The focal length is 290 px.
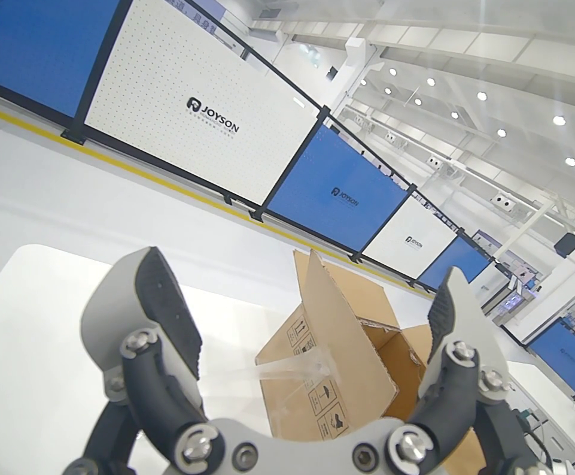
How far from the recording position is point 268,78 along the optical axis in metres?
2.187

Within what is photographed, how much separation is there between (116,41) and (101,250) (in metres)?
1.345

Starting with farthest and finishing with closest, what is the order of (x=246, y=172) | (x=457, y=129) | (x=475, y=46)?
(x=457, y=129) → (x=475, y=46) → (x=246, y=172)

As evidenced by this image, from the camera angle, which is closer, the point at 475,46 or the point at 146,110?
the point at 146,110

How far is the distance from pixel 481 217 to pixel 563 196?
2.112 m

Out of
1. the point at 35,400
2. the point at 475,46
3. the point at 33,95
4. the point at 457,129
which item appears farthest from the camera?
the point at 457,129

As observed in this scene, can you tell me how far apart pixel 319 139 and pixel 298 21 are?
32.834 feet

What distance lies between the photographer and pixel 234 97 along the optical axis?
2195mm

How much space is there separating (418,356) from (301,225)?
2521mm

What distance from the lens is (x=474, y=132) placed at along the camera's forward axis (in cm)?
892.2

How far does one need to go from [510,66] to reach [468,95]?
158.3 cm

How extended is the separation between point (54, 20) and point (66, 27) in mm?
65

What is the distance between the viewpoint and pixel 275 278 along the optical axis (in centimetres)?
214.7

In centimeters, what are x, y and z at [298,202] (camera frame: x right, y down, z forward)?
(11.1, -35.3, 289.2)

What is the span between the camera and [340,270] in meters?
0.633

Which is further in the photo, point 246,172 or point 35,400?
point 246,172

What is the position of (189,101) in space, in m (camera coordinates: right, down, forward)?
(-0.705, -0.974, 2.123)

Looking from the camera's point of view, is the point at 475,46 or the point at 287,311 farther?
the point at 475,46

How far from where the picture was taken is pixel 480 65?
26.122 feet

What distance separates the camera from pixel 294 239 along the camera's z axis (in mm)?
3008

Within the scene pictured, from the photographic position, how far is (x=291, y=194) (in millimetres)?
2820

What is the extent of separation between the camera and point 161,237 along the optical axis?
1733mm

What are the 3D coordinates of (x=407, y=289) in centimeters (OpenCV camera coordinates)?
(176.2, 75.2, 405.1)
